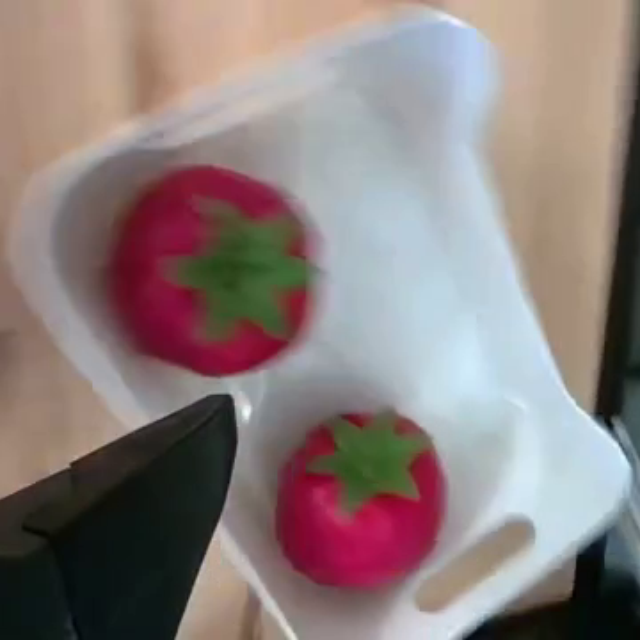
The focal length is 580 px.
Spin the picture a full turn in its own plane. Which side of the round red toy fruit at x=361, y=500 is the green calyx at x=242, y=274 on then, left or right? left
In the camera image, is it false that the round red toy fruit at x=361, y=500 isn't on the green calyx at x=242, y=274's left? no
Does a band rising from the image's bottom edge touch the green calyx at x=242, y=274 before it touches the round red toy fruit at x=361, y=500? no
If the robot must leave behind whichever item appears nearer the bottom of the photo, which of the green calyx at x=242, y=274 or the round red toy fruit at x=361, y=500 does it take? the green calyx
